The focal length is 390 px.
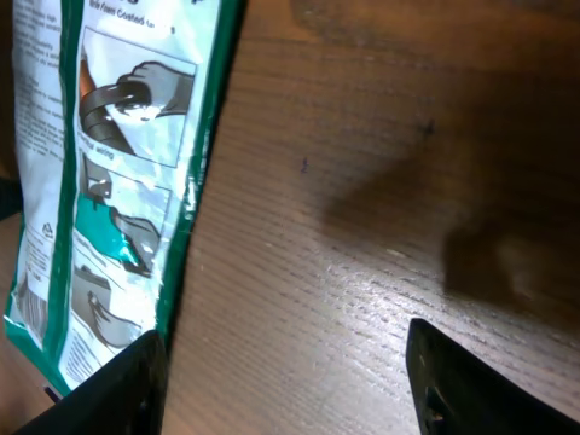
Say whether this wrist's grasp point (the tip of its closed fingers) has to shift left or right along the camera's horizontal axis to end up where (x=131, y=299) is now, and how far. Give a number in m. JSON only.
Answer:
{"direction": "left", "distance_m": 0.066}

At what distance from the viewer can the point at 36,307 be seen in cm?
22.4

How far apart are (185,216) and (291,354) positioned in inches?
2.64

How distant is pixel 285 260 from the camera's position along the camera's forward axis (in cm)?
13.8

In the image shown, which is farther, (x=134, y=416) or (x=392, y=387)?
(x=392, y=387)

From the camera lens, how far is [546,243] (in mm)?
96

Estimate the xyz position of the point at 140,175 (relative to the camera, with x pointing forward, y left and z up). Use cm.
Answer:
(15.2, 5.9, 1.6)

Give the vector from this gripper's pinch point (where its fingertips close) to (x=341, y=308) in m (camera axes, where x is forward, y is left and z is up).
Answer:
(0.035, -0.020, 0.004)

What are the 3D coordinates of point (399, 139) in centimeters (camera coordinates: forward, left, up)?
(10.9, -3.0, 2.2)

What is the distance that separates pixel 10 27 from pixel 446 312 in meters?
0.25

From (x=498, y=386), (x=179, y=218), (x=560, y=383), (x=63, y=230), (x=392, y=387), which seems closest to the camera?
(x=498, y=386)

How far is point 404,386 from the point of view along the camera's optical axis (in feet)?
0.41

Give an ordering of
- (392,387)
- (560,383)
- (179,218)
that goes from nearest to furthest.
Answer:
(560,383)
(392,387)
(179,218)

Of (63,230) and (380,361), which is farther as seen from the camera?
(63,230)

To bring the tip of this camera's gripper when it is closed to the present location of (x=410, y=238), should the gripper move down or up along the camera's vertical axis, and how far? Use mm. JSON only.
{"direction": "up", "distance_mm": 28}

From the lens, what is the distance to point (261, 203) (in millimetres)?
139

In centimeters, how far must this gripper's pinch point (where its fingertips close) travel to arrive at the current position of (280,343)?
5.4

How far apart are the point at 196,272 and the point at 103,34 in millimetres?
99

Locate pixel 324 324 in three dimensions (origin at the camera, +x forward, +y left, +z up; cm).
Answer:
(13.5, -1.2, -3.7)

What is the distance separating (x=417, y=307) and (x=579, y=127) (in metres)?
0.06

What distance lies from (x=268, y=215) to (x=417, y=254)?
0.170 ft

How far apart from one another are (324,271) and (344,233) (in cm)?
1.6

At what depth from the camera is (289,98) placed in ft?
0.41

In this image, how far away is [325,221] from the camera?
127 mm

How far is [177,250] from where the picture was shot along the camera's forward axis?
0.16 m

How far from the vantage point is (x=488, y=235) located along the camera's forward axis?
0.335 feet

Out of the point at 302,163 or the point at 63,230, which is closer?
the point at 302,163
